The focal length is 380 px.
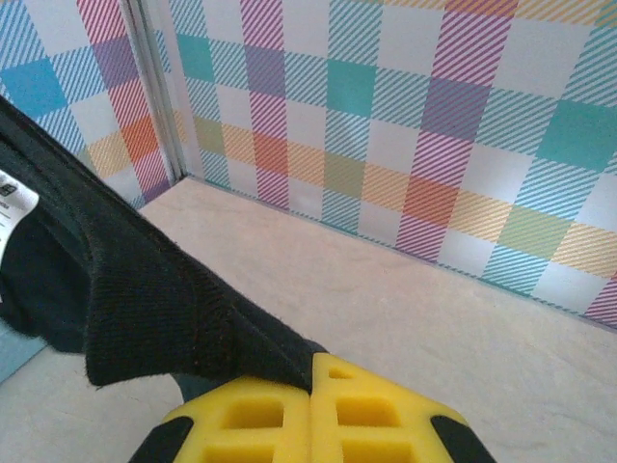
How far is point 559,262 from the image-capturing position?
63.2 centimetres

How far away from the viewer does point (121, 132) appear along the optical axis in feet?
2.762

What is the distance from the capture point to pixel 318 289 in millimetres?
696

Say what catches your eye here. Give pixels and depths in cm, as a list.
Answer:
- black hem [174, 299]: 7.9 cm

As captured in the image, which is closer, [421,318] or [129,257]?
[129,257]

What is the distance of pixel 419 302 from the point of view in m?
0.673

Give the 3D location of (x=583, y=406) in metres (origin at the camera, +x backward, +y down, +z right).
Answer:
(-0.532, 0.246, 0.396)

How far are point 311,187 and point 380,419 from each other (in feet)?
2.491

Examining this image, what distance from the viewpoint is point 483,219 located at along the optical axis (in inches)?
25.95

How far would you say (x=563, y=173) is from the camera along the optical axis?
55.2 centimetres

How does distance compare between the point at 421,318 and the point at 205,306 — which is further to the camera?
the point at 421,318

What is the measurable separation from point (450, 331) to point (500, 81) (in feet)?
1.280

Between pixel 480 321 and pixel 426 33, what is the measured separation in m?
0.465

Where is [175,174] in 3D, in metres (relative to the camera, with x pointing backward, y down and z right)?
(-1.014, -0.157, -0.343)

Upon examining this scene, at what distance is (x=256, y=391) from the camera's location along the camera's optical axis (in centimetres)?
7.3

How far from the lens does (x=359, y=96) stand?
2.121 feet

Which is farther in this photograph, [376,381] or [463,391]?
[463,391]

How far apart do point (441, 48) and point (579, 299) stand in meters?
0.485
